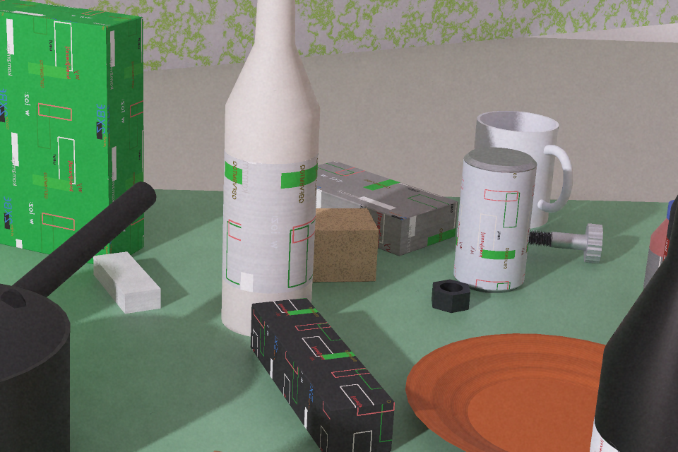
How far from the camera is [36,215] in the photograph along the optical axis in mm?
1141

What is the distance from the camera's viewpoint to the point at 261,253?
97.7cm

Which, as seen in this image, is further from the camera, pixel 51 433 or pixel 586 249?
pixel 586 249

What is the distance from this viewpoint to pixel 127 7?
4.361 m

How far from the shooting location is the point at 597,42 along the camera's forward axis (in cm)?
543.0

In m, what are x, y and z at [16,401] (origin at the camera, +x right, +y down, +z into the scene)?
(-0.191, 0.104, 0.723)

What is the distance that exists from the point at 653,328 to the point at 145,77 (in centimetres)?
398.1

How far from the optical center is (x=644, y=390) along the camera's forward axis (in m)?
0.543

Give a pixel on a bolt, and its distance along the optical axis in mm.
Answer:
[573,241], 1192 mm

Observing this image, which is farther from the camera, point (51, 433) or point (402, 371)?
point (402, 371)

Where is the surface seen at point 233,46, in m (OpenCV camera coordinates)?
(-0.404, -0.684, 4.654)

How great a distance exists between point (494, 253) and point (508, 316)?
0.062 m

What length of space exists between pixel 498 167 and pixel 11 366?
45.5cm

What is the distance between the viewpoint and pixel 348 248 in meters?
1.111

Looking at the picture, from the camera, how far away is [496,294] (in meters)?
1.112

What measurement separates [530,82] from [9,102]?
368.6 cm

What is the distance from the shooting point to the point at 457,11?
17.094ft
